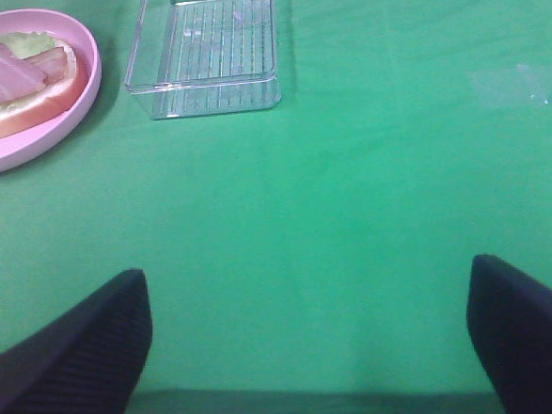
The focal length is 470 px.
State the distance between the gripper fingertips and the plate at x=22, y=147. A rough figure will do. Roughly 0.37 m.
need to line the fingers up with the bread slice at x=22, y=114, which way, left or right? Left, as far as I can tell.
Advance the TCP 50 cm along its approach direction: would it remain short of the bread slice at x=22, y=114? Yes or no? no
